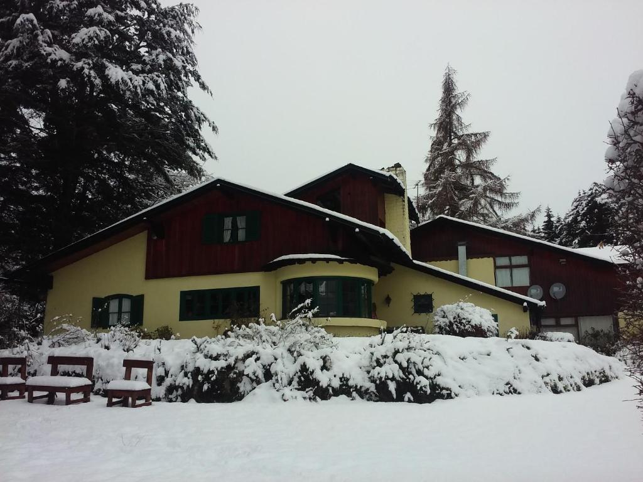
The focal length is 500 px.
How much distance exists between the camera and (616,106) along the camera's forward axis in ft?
15.5

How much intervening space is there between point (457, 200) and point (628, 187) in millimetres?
34698

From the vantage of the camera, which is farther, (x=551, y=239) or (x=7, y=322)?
(x=551, y=239)

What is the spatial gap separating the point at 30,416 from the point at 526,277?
69.7ft

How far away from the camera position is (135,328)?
17516 mm

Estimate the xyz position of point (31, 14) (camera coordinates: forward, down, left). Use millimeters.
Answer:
(19859, -8958, 11437)

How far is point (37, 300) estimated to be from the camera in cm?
2388

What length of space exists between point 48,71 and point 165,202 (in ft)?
27.4

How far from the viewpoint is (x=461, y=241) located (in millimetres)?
25188

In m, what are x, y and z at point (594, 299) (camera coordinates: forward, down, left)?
(22.81, 2.63, -12.40)

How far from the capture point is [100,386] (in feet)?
39.4

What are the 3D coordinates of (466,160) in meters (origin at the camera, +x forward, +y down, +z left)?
(40.25, -6.45, -11.58)

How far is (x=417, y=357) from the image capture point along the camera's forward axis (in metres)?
10.5

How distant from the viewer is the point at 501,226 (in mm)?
38406

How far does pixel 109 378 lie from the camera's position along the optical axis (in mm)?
12000

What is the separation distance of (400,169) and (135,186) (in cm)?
1292

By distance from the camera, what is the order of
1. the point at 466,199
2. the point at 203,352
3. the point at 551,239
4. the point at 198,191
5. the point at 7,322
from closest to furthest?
1. the point at 203,352
2. the point at 198,191
3. the point at 7,322
4. the point at 466,199
5. the point at 551,239

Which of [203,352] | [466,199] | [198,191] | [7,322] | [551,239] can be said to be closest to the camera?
[203,352]

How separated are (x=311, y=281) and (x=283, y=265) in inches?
44.7

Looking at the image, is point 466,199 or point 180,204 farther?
point 466,199

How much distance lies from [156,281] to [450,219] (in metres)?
14.4

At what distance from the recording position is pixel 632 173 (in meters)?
4.53

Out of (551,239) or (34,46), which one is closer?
(34,46)
